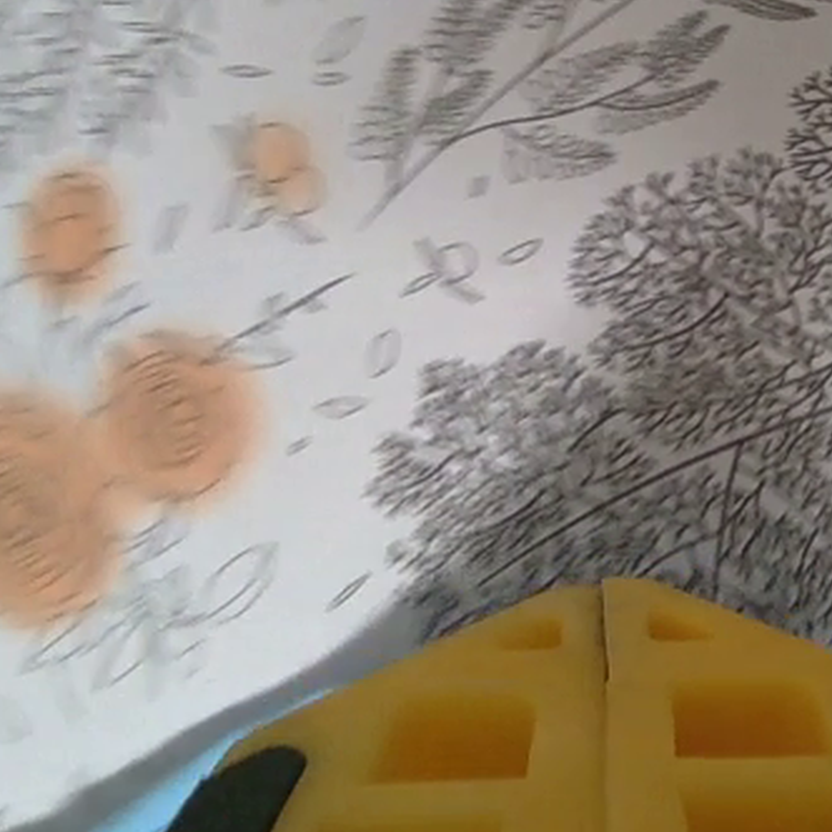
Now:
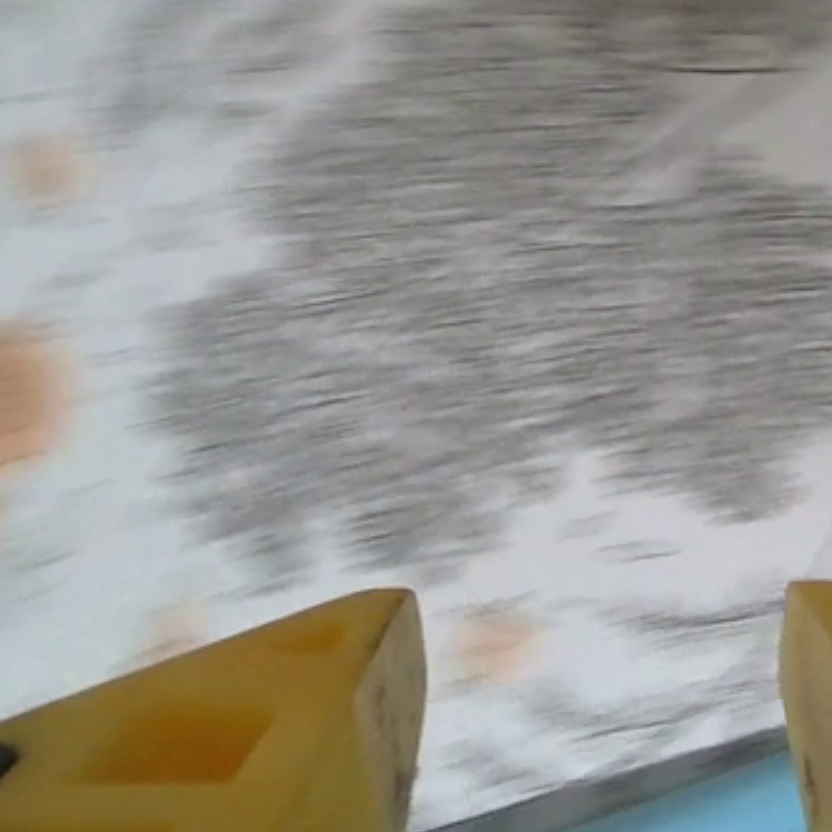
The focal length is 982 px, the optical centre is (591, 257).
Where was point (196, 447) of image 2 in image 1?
[442, 531]
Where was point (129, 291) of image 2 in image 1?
[386, 332]
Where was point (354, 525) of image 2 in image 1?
hidden
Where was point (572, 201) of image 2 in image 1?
out of view
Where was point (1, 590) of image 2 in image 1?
[127, 641]
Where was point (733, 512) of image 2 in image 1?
out of view
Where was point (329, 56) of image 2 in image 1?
[737, 111]
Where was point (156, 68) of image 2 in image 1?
[484, 73]
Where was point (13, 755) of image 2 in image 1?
on the gripper
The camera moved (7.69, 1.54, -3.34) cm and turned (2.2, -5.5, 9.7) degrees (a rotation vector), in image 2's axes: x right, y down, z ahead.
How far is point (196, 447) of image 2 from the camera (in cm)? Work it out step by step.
Same point in image 1: (442, 531)
Lens distortion: small
Without the rotation = (442, 531) rotated by (-2.2, 5.5, -9.7) degrees = (587, 583)
Parallax in x = 587 - 196 = 391 px
Pixels from centre = 587 - 591 = -4 px
Depth = (focal length × move right - pixels from centre × move ahead) / parallax = (982 × 7.69 - (-4) × (-3.34)) / 391 = (7551.58 - 13.36) / 391 = 7538.22 / 391 = 19.3 cm
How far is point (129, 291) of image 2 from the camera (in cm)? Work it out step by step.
Same point in image 1: (386, 332)
Lens distortion: small
Without the rotation = (386, 332) rotated by (-2.2, 5.5, -9.7) degrees = (500, 394)
Parallax in x = 500 - 129 = 371 px
Pixels from centre = 500 - 591 = -91 px
Depth = (focal length × move right - pixels from centre × move ahead) / parallax = (982 × 7.69 - (-91) × (-3.34)) / 371 = (7551.58 - 303.94) / 371 = 7247.64 / 371 = 19.5 cm
